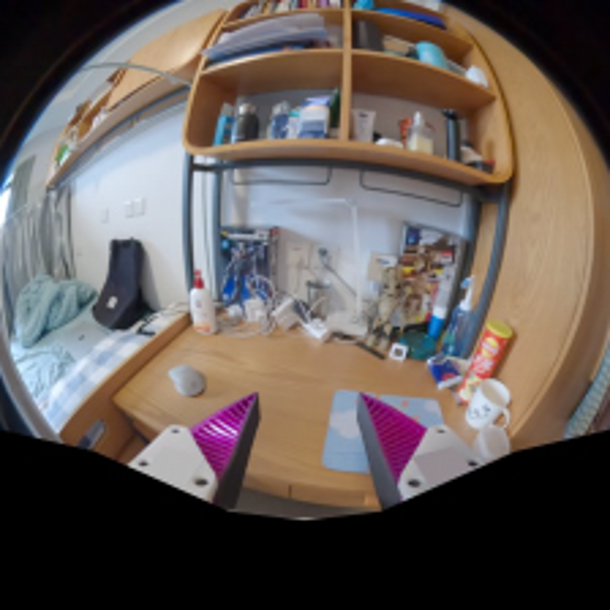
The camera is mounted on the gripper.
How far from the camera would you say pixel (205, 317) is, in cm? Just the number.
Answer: 67.0
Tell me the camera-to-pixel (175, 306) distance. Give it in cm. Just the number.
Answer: 89.1
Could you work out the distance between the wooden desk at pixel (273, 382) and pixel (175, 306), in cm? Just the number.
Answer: 61.1
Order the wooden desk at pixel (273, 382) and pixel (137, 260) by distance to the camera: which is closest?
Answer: wooden desk at pixel (273, 382)
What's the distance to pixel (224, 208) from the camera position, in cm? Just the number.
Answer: 80.1
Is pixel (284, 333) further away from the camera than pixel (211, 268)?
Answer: No
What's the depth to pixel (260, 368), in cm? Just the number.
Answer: 57.9
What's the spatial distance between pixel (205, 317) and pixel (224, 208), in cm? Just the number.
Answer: 41.7
